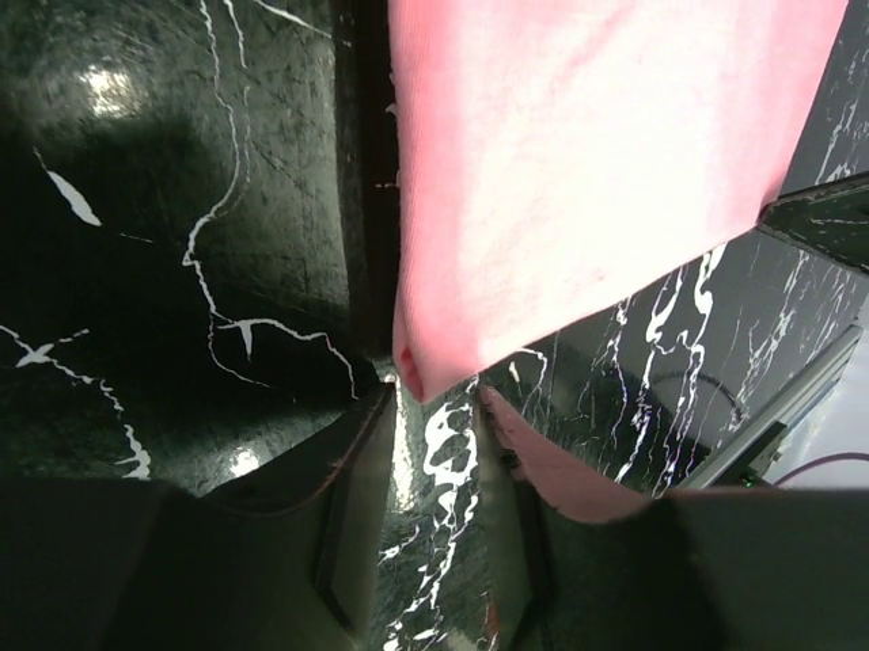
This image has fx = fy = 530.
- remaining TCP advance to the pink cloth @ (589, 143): 0.05m.
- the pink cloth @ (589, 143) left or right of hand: Right.
